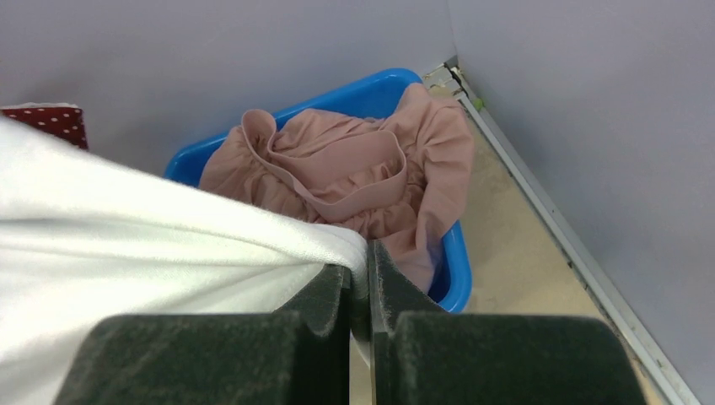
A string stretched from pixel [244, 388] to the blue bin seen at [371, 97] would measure 18.7 inches.
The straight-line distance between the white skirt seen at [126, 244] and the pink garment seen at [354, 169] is 11.0 inches.
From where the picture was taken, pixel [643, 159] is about 11.0 inches away.
